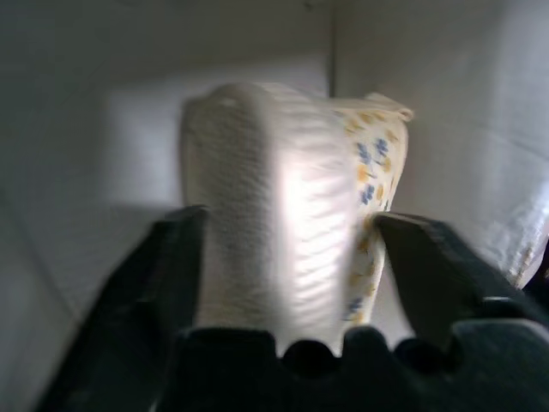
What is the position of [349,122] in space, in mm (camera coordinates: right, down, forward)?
(24, -26, 106)

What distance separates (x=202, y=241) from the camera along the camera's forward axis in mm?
99

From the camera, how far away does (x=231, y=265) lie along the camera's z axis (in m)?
0.098

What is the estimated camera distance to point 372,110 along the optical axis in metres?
0.130

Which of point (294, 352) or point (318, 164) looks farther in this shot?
point (318, 164)

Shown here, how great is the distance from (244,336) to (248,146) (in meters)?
0.049

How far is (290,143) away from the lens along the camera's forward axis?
8.7 cm

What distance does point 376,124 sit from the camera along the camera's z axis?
0.122m

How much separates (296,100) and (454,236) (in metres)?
0.054

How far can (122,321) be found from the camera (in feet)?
0.204

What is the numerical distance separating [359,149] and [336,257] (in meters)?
0.034

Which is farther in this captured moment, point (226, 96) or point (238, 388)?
point (226, 96)

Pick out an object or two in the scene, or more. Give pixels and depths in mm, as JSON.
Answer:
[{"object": "shoe", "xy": [274, 223], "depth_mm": 87}]

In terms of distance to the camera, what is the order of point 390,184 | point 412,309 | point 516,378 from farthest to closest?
point 390,184
point 412,309
point 516,378

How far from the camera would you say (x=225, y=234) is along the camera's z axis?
9.7 cm

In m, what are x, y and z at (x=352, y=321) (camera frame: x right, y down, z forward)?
(0.026, 0.037, 0.109)

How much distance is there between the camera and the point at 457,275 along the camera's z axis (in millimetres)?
71

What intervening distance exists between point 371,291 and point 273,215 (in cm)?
5.2
